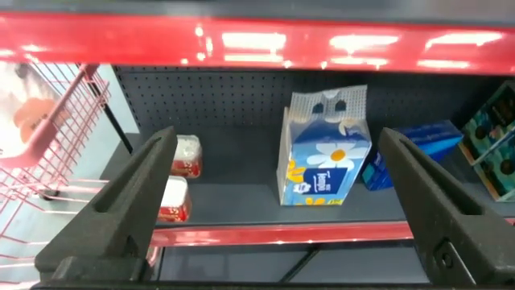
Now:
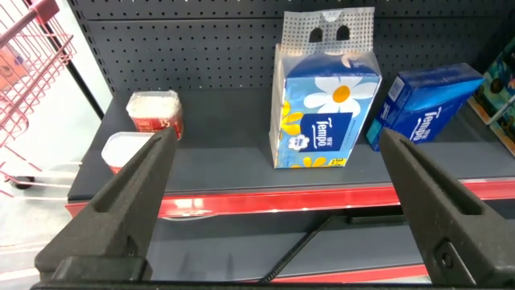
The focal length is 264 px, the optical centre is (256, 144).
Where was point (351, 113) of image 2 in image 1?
[346, 168]
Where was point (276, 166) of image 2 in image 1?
[282, 203]
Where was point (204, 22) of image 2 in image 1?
[222, 75]
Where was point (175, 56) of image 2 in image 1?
[195, 100]
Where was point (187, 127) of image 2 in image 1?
[205, 165]
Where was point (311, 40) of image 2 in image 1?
[313, 112]
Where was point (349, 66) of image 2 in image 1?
[345, 134]
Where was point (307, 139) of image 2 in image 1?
[309, 186]
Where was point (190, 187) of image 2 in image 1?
[208, 221]
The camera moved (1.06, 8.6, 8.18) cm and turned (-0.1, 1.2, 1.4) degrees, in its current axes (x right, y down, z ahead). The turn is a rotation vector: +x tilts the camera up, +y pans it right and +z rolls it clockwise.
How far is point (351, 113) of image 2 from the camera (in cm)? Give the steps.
In image 1: (346, 168)
Lens distortion: small
Without the rotation = (346, 168) rotated by (0.1, -1.2, -1.4) degrees = (340, 165)
Disparity in y = 165 - 113 = 52 px
Pixels from centre = 165 - 144 = 21 px
Depth = (focal length * move down - pixels from centre * move ahead) / disparity = (264 * 8.6 - 21 * 8.18) / 52 = (2270.4 - 171.78) / 52 = 2098.62 / 52 = 40.4 cm
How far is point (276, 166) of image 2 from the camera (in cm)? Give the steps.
In image 1: (282, 203)
Lens distortion: small
Without the rotation = (282, 203) rotated by (0.1, -1.2, -1.4) degrees = (278, 202)
Disparity in y = 202 - 166 = 36 px
Pixels from centre = 202 - 144 = 58 px
Depth = (focal length * move down - pixels from centre * move ahead) / disparity = (264 * 8.6 - 58 * 8.18) / 36 = (2270.4 - 474.44) / 36 = 1795.96 / 36 = 49.9 cm
